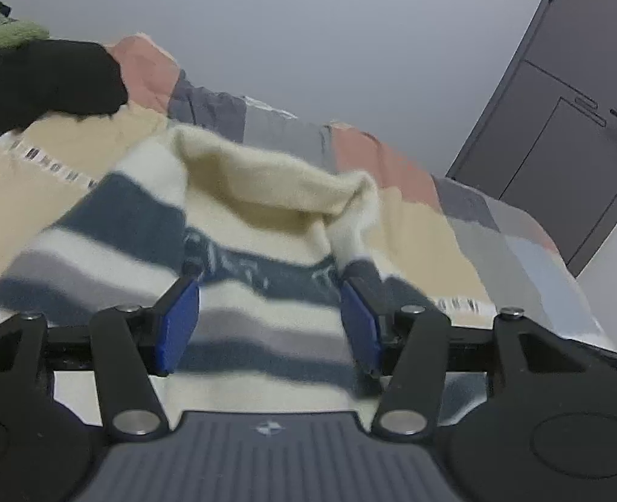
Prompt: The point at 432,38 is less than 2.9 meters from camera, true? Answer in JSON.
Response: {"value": true}

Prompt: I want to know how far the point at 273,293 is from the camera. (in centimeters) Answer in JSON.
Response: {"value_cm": 44.2}

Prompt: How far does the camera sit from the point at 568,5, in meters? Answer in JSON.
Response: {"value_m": 1.436}

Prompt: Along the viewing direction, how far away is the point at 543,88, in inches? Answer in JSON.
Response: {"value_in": 61.3}

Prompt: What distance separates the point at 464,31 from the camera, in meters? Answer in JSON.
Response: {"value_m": 1.670}

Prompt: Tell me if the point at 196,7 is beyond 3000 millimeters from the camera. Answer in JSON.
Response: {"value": false}

